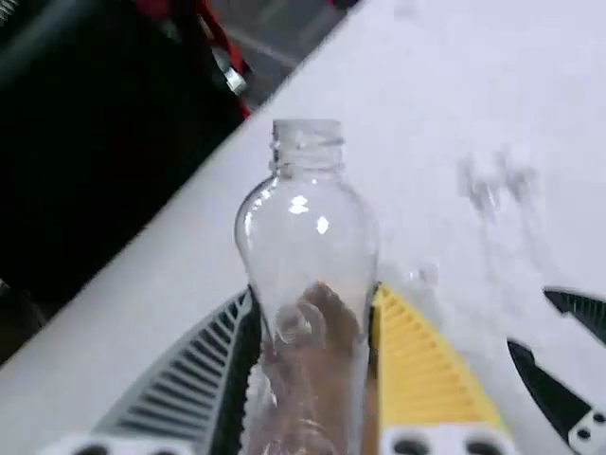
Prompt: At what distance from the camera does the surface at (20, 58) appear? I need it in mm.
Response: 374 mm

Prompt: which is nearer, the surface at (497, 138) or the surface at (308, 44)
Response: the surface at (497, 138)

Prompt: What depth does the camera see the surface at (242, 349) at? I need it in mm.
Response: 105 mm

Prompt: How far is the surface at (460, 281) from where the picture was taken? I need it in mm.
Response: 359 mm

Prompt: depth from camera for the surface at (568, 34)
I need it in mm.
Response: 435 mm

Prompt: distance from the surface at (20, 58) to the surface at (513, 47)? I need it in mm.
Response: 474 mm

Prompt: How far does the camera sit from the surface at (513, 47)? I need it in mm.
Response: 447 mm

